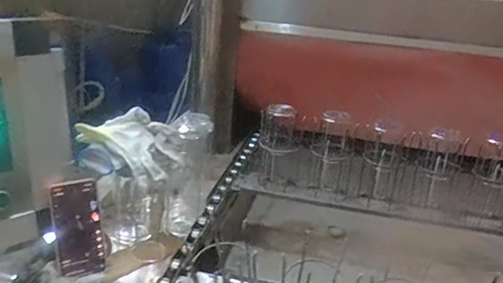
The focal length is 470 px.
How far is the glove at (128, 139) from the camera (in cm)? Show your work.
Edges: (76, 159), (182, 159)
Physical size parallel to the image plane ≈ 19.1 cm
Size in pixels = 182 − 76 = 106 px
Distance from the camera = focal length × physical size ÷ size in pixels = 470 × 19.1 ÷ 106 = 84.7 cm
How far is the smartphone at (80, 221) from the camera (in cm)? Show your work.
Edges: (70, 181), (83, 275)
Physical size parallel to the image plane ≈ 16.2 cm
Size in pixels = √((83 − 70)² + (275 − 181)²) = 95 px
Distance from the camera = focal length × physical size ÷ size in pixels = 470 × 16.2 ÷ 95 = 80.1 cm
